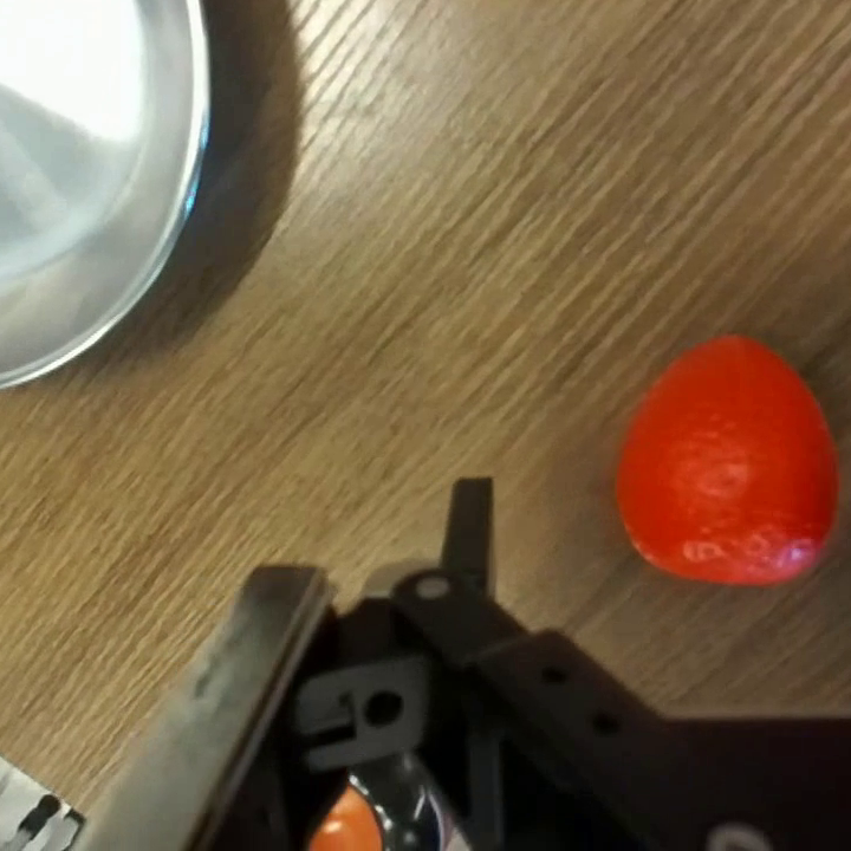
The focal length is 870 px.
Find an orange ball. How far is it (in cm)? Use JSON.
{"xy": [729, 461], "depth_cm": 15.8}
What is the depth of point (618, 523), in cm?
19.8
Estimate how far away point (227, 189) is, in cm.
18.3
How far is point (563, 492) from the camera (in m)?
0.197
